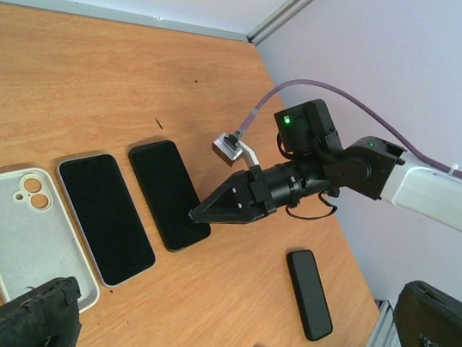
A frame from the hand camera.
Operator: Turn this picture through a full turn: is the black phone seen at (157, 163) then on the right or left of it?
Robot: Left
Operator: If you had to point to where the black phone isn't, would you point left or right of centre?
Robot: Right
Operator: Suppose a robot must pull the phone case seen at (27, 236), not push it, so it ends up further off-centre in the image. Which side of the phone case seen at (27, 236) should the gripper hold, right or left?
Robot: Left
